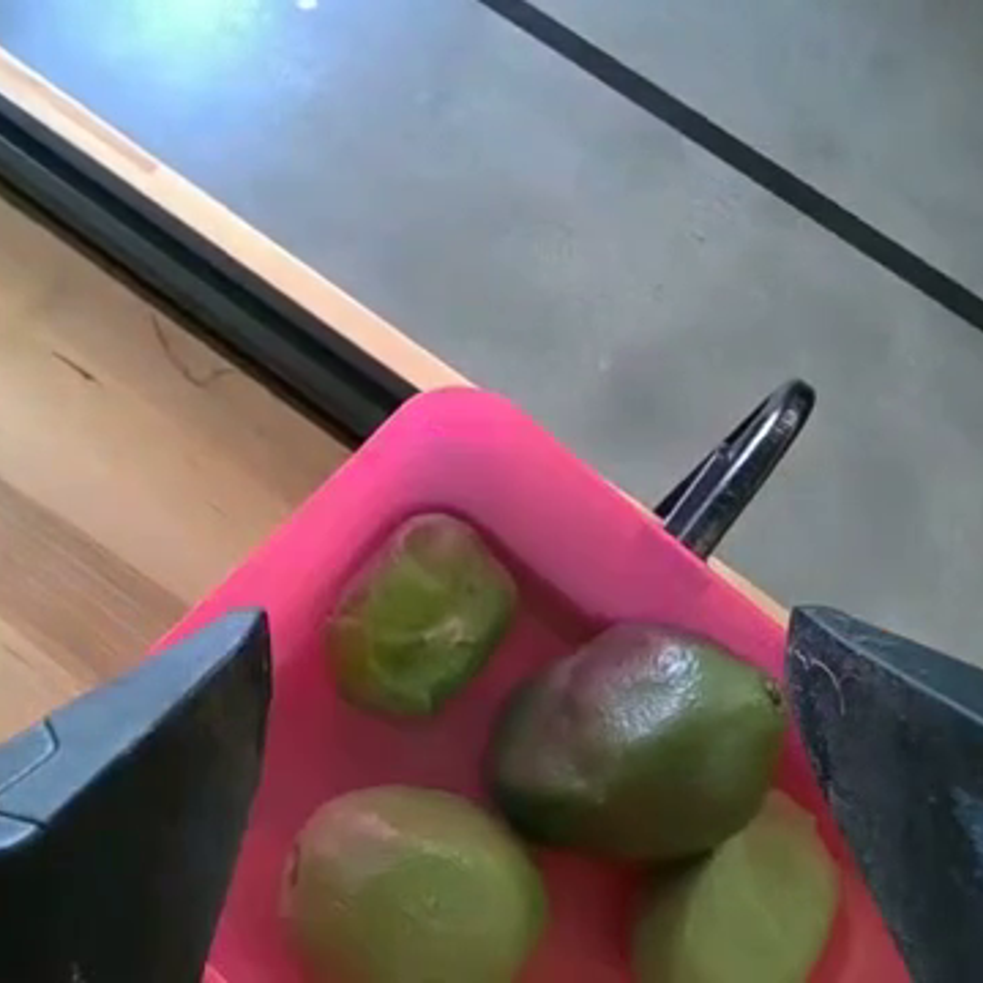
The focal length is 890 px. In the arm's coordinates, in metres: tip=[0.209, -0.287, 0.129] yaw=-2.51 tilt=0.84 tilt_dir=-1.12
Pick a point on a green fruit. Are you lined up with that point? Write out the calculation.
Green fruit: at (410, 899)
Where the gripper would land if lowered straight down: (422, 773)
Error right in the image ≈ -0.003 m
Error up in the image ≈ -0.026 m
Image right, in the arm's axes = (cos(yaw), sin(yaw)) = (cos(-2.51), sin(-2.51)) = (-0.807, -0.590)
Image up, in the arm's axes = (-sin(yaw), cos(yaw)) = (0.590, -0.807)
Move = error right · image right + error up · image up = -0.003 · (-0.807, -0.590) + (-0.026) · (0.590, -0.807) = (-0.013, 0.023) m
Target = tip + move = (0.209, -0.287) + (-0.013, 0.023) = (0.196, -0.264) m
Distance to move = √((-0.013)² + 0.023²) = 0.026 m
Lined up (within 0.02 m)? 0.026 ≥ 0.02, so no
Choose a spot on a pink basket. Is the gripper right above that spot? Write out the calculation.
Pink basket: at (460, 460)
Where the gripper would land if lowered straight down: (422, 773)
Error right in the image ≈ 0.004 m
Error up in the image ≈ 0.068 m
Image right, in the arm's axes = (cos(yaw), sin(yaw)) = (cos(-2.51), sin(-2.51)) = (-0.807, -0.590)
Image up, in the arm's axes = (-sin(yaw), cos(yaw)) = (0.590, -0.807)
Move = error right · image right + error up · image up = 0.004 · (-0.807, -0.590) + 0.068 · (0.590, -0.807) = (0.037, -0.057) m
Target = tip + move = (0.209, -0.287) + (0.037, -0.057) = (0.246, -0.344) m
Distance to move = √(0.037² + (-0.057)²) = 0.068 m
Lined up (within 0.02 m)? 0.068 ≥ 0.02, so no
